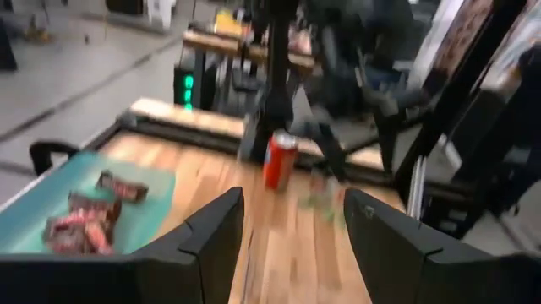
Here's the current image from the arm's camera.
Weighing the spot at <157, 112> against the spot at <476, 162> for camera distance, the nearer is the spot at <157, 112>.
From the viewpoint of this photo, the spot at <206, 62> is 1794 mm away.
A string stretched from the spot at <274, 184> to the spot at <157, 112> would measure 413 mm.
A straight line from the spot at <35, 50> to the spot at <219, 165> would be 3693 mm long.
In camera coordinates, the spot at <354, 164> has a depth of 747 mm.
The distance from the camera to the spot at <274, 184> is 613 mm.
Taking depth into account, the spot at <476, 162> and the spot at <354, 164> are 1947 mm apart.
